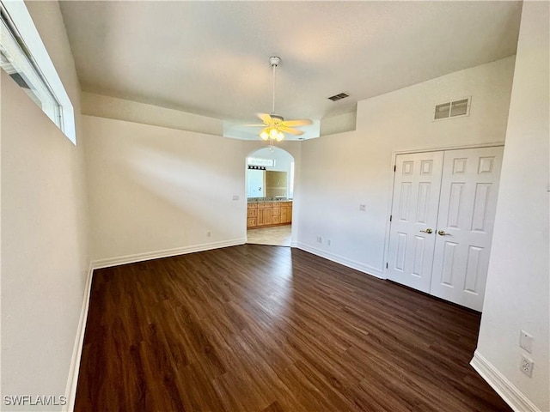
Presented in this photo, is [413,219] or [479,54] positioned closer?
[479,54]

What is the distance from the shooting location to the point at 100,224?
12.6ft

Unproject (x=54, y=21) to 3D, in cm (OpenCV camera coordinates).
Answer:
(-176, -147, 176)

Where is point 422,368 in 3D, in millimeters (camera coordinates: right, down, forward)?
(1269, 1402, 1895)

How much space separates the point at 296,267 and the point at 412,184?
2.39m

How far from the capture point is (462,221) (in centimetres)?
285

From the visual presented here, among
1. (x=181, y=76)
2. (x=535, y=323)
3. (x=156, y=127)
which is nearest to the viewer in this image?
(x=535, y=323)

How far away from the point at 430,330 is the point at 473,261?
1122 mm

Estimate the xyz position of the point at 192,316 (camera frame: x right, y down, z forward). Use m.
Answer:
(-0.95, 1.27, 2.52)

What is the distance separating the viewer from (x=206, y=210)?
498cm

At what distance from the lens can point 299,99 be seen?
12.9ft

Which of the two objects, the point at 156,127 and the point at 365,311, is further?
the point at 156,127

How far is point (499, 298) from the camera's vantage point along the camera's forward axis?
179 centimetres

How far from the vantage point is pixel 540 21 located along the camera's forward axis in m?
1.58

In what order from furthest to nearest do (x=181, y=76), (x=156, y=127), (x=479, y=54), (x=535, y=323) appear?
(x=156, y=127), (x=181, y=76), (x=479, y=54), (x=535, y=323)

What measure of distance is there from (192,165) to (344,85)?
3.24 metres

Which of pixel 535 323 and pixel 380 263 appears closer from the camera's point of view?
pixel 535 323

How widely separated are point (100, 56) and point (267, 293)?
3.77 m

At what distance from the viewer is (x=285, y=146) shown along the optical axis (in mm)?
5195

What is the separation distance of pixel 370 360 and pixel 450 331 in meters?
1.13

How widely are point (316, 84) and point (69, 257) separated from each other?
3625 millimetres

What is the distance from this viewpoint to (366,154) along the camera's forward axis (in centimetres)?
387

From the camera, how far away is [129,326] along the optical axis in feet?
7.59
